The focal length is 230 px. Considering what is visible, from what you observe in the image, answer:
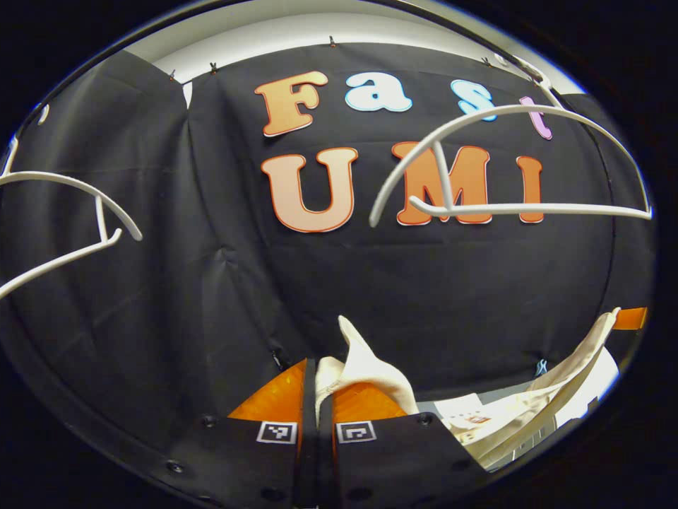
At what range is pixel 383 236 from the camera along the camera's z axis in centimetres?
75.6

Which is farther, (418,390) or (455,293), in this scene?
(418,390)

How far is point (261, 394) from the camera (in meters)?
0.086

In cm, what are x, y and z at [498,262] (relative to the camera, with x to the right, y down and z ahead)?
(62.9, 3.3, 72.2)

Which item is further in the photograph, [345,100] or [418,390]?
[418,390]

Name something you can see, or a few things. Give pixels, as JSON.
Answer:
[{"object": "cream garment", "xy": [529, 409]}, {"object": "bare white hanger", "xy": [501, 170]}]

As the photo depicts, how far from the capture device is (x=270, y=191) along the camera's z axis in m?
0.786

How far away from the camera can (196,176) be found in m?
0.727

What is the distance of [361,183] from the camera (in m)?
0.713

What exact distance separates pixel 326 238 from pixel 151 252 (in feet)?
1.953

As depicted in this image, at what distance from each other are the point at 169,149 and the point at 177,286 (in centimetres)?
58.2

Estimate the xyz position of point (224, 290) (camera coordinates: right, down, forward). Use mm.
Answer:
(-448, 161, 800)

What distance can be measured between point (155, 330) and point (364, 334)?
774 millimetres

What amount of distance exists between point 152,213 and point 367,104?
84.2 centimetres

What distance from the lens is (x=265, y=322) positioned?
3.069 ft

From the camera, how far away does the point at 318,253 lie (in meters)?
0.822

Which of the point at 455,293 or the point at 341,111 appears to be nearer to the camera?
the point at 341,111

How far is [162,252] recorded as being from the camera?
55.5cm
